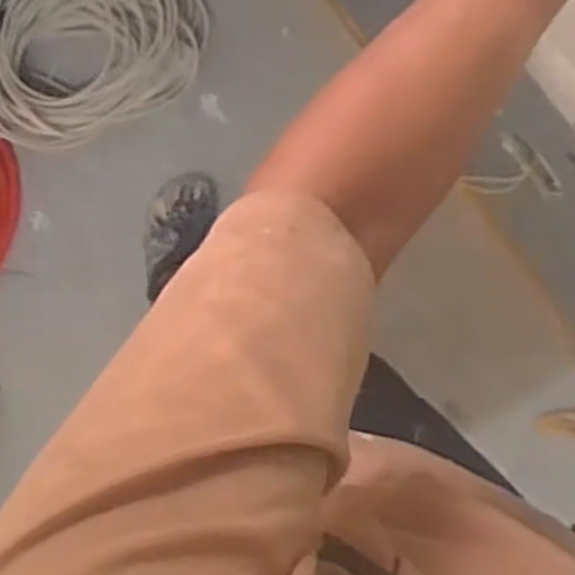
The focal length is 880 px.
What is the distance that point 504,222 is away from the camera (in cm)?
149.6

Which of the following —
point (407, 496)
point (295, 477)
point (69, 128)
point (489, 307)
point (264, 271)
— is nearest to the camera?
point (295, 477)

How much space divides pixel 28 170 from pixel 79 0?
0.29 m

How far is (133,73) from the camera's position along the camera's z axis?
4.582 feet

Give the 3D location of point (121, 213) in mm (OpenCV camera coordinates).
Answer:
(-278, -124, 1453)

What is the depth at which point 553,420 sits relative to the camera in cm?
151.2

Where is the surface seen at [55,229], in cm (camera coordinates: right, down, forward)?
(-38.9, -9.7, 144.5)

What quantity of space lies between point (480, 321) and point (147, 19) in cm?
75.5

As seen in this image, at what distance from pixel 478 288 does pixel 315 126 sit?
1.15m

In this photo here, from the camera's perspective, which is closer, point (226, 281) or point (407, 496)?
point (226, 281)

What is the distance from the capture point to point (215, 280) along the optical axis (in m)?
0.39

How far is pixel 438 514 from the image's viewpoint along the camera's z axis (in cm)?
51.9

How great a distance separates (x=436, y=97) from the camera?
46.5cm

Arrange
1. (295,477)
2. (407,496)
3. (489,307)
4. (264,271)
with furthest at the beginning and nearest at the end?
1. (489,307)
2. (407,496)
3. (264,271)
4. (295,477)

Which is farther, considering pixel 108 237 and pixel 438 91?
pixel 108 237

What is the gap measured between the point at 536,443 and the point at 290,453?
4.140 feet

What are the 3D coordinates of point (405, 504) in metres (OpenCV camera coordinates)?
(0.065, 0.122, 0.522)

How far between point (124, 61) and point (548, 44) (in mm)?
695

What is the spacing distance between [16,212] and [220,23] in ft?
1.53

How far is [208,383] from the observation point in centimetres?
33.1

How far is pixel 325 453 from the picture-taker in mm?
343

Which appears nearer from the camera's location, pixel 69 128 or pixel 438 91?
pixel 438 91

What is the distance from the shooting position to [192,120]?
1.45 meters
